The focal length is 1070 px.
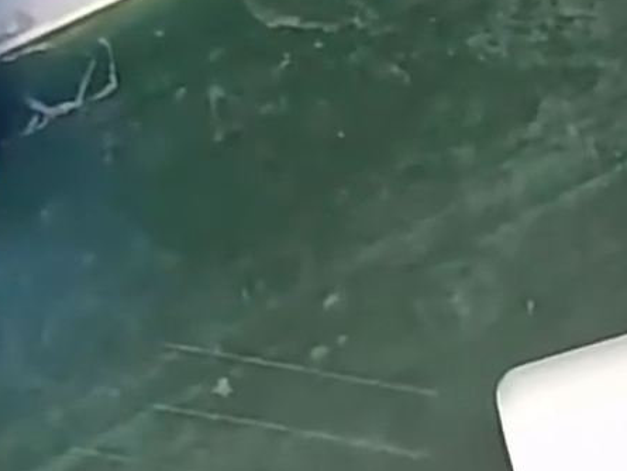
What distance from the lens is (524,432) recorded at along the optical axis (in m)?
0.250

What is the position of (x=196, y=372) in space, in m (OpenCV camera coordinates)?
(-0.033, 0.040, 0.328)

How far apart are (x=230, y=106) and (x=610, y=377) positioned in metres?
0.164

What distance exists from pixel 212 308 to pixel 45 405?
0.176 ft

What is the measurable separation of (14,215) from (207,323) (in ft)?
0.248

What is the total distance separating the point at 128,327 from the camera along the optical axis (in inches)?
13.25

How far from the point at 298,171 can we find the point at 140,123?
0.058m

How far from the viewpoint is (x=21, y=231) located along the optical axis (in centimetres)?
35.8

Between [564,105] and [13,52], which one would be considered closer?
[564,105]

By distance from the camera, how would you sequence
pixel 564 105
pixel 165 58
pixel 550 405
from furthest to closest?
pixel 165 58 > pixel 564 105 > pixel 550 405

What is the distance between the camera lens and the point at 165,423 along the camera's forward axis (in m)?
0.324

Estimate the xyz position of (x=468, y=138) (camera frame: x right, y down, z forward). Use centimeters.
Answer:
(4.9, -3.1, 33.5)

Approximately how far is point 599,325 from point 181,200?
137 millimetres

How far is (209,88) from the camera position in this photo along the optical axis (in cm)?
36.4

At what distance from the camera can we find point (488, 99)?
13.38 inches

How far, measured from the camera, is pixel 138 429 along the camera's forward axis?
325 millimetres

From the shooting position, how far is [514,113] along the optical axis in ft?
1.101

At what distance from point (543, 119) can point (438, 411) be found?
0.323ft

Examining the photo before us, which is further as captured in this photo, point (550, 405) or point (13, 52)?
point (13, 52)

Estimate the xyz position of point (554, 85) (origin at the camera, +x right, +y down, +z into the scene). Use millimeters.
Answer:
(78, -49, 336)

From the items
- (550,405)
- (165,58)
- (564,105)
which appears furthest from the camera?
(165,58)

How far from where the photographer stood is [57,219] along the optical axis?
35.8cm
